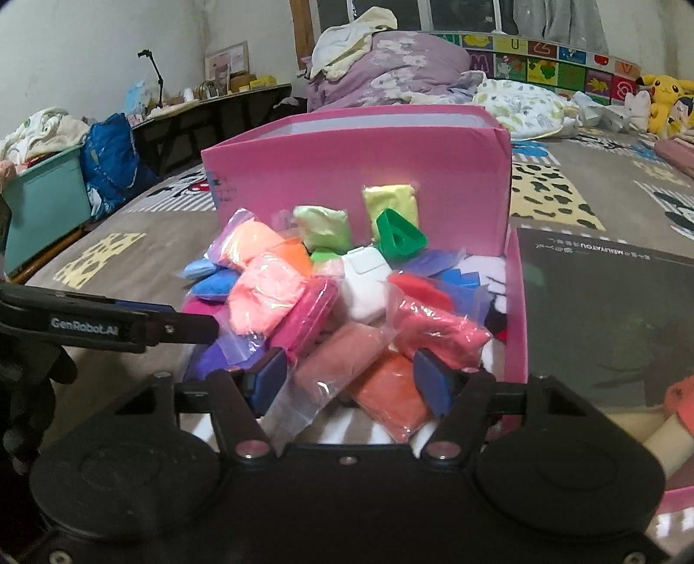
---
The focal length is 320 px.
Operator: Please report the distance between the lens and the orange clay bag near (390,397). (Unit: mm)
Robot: Approximately 146 mm
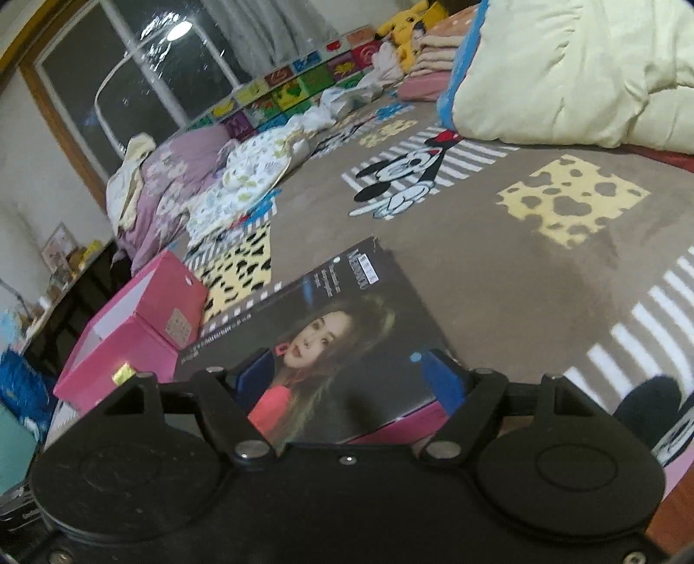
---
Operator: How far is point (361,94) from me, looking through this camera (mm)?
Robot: Approximately 1283 mm
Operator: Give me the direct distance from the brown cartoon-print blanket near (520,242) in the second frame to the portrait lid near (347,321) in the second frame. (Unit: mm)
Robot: Approximately 173 mm
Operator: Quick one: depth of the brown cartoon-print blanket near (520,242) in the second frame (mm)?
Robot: Approximately 265 mm
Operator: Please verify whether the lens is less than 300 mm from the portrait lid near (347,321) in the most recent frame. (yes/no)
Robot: Yes
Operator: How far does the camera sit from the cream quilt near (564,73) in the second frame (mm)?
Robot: Approximately 268 mm
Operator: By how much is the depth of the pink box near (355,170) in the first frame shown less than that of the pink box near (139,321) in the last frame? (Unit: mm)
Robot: 91 mm
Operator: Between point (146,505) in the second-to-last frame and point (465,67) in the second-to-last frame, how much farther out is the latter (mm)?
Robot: Approximately 1173 mm
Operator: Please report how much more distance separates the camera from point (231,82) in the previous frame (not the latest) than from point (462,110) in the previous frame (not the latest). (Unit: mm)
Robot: Approximately 1327 mm
